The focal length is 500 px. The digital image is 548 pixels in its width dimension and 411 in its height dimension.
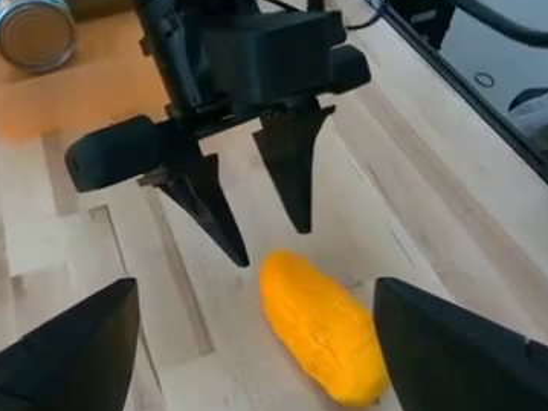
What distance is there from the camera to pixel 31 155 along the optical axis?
1.433ft

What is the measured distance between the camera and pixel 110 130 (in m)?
0.233

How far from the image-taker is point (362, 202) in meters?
0.429

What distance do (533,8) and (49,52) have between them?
2339mm

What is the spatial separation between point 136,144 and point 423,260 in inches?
10.07

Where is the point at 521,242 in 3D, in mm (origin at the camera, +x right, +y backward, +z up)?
(194, -416, -29)

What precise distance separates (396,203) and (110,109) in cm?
27.7

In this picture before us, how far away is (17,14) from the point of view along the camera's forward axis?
44.8 centimetres

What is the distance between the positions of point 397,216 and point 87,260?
25.5cm

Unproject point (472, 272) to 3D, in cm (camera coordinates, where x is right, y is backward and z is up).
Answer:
(15.0, -39.6, -5.1)

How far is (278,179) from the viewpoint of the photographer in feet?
1.057

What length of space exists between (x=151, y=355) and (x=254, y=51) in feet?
0.730

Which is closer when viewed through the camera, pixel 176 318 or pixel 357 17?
pixel 176 318

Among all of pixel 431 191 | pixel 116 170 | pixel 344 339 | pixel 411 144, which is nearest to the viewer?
pixel 116 170

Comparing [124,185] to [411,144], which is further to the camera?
[411,144]

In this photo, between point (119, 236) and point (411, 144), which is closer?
point (119, 236)

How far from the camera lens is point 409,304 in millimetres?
95

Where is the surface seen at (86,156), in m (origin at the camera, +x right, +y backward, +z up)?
(-0.089, -0.225, 0.023)

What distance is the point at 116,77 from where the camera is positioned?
0.440 m

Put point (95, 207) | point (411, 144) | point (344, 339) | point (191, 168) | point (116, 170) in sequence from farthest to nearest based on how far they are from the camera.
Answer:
point (411, 144) → point (95, 207) → point (344, 339) → point (191, 168) → point (116, 170)

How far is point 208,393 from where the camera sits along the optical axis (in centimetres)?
32.4

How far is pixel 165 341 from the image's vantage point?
342 millimetres

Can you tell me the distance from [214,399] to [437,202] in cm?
24.6
